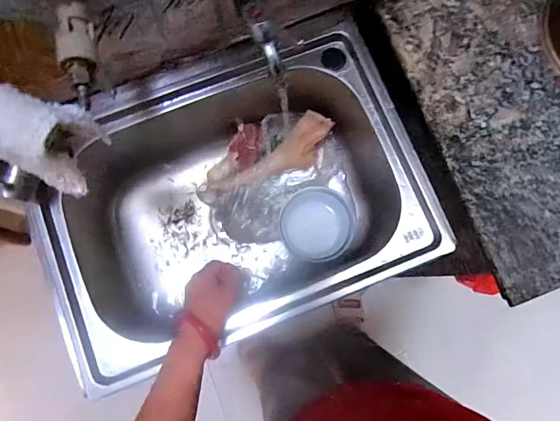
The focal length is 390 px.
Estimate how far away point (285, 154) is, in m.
0.677
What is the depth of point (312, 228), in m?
0.655
